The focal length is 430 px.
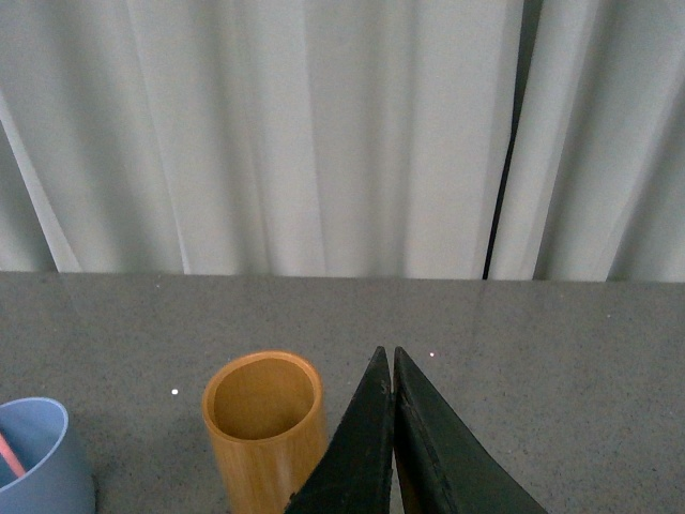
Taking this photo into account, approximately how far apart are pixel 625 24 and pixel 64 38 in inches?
25.12

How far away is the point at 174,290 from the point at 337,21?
411 millimetres

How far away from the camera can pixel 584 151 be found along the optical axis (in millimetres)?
533

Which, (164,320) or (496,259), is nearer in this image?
(164,320)

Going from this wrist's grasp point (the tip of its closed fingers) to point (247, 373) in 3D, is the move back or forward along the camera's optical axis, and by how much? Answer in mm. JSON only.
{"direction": "forward", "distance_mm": 200}

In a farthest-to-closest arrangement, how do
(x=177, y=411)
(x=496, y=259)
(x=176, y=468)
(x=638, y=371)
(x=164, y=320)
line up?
(x=496, y=259) → (x=164, y=320) → (x=638, y=371) → (x=177, y=411) → (x=176, y=468)

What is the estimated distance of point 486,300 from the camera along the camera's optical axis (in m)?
0.581

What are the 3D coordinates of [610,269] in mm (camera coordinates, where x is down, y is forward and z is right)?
(10, 629, 398)

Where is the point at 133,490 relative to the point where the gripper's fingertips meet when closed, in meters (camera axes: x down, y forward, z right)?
(0.171, 0.258, -0.186)

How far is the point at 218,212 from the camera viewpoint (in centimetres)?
59.8

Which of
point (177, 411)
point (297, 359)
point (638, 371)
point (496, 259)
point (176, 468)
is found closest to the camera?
point (297, 359)

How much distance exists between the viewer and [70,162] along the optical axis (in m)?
0.566

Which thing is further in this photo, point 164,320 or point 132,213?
point 132,213

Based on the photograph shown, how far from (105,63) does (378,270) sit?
0.458 m

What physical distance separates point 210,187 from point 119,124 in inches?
5.94

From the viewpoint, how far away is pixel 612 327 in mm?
531

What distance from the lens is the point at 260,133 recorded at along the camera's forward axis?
54.7cm

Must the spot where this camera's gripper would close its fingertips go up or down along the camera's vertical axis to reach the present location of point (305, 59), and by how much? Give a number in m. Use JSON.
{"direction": "up", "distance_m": 0.248}

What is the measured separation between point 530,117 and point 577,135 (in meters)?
0.081

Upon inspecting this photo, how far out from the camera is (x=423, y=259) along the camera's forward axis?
0.619 m

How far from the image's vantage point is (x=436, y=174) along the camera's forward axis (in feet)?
1.784

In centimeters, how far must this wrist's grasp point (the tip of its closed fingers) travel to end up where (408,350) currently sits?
41.2

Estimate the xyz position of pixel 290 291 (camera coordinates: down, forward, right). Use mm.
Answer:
(41, 604, -74)

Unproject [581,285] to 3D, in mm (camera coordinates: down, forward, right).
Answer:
(33, 608, 343)

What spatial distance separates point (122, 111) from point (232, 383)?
0.450 meters

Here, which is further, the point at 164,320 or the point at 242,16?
the point at 164,320

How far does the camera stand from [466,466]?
6.4cm
